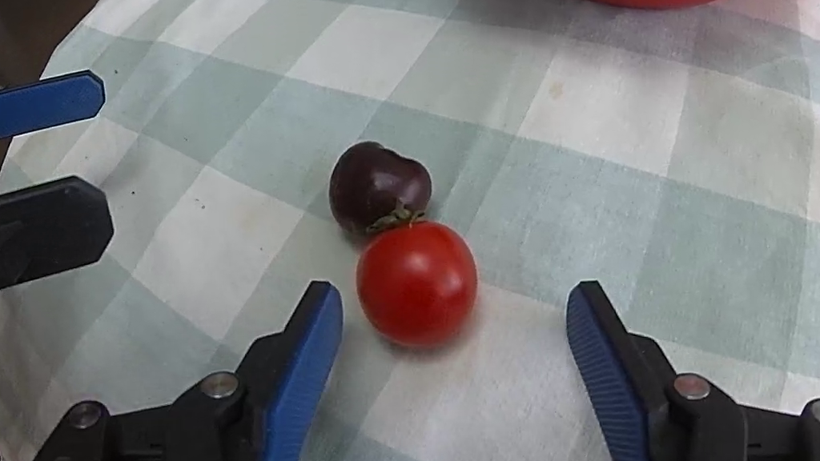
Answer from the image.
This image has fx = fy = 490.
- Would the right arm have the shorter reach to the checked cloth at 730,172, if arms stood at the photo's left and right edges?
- Yes
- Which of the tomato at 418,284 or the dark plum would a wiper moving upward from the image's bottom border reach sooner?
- The tomato
